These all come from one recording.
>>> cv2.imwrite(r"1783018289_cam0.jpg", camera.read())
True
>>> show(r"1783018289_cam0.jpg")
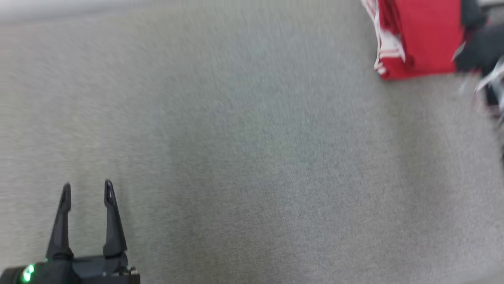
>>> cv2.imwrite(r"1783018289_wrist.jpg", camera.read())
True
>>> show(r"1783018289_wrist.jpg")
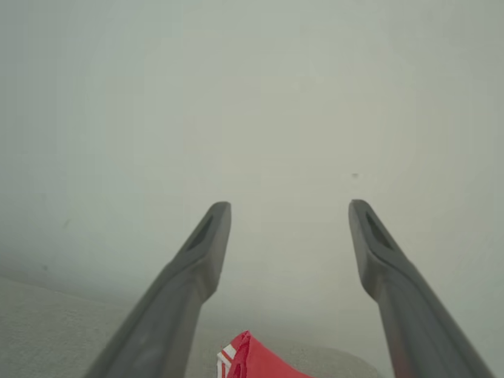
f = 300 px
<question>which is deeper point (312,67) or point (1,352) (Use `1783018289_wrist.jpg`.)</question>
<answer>point (312,67)</answer>
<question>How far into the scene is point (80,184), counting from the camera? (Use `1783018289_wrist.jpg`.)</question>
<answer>45.8 cm</answer>
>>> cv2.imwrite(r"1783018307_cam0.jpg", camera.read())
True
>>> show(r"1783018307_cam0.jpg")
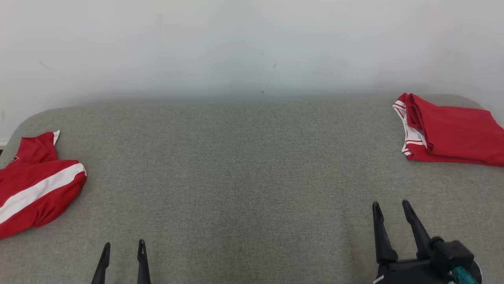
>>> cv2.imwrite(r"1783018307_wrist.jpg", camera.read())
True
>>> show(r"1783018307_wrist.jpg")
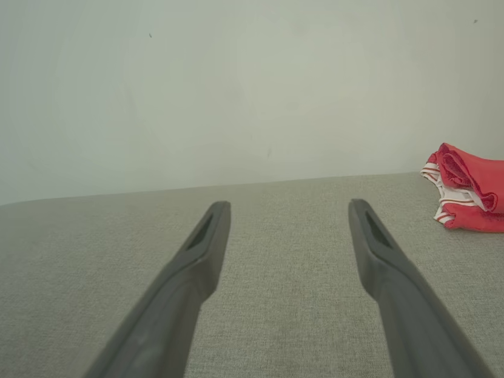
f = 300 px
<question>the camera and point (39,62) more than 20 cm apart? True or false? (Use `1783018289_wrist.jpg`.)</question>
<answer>true</answer>
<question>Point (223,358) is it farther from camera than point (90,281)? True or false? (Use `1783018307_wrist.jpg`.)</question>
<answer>false</answer>
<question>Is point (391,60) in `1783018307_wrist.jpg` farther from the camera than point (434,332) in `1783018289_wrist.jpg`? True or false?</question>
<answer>true</answer>
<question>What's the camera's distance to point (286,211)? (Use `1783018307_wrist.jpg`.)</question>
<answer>36.7 cm</answer>
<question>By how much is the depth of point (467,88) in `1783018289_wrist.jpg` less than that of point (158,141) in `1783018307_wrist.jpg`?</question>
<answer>33.0 cm</answer>
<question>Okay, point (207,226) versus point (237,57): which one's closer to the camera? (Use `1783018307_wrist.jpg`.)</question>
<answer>point (207,226)</answer>
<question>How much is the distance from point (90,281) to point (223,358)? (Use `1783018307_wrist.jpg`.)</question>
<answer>17.1 cm</answer>
